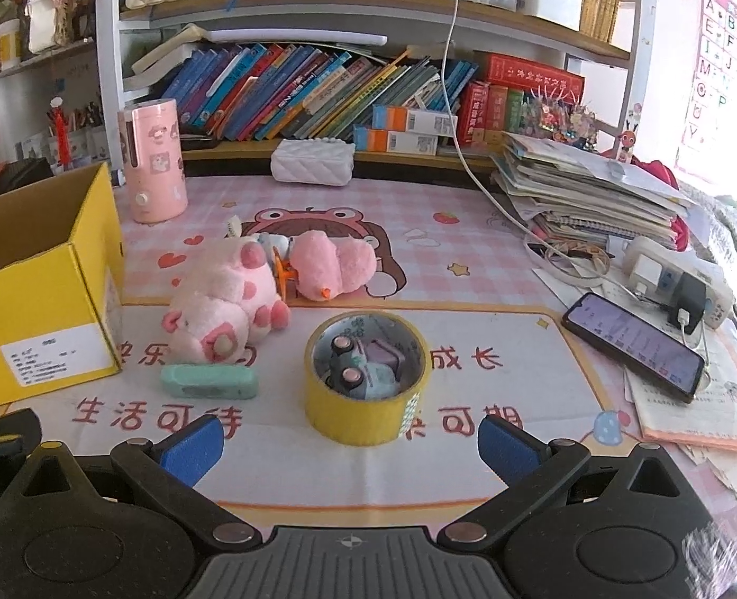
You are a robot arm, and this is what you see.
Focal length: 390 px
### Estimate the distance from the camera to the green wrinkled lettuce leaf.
This photo doesn't show any green wrinkled lettuce leaf.

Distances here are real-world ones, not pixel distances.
### What's the as-the-crow-flies distance from the spot at (580, 332) to the spot at (380, 473)?
approximately 243 millimetres

### In terms of depth, which comes first from the camera: the spot at (370, 250) or the spot at (374, 370)?
the spot at (374, 370)

### Could you work out the distance between the yellow tape roll seen at (366, 380) and the spot at (119, 462)?
approximately 169 millimetres

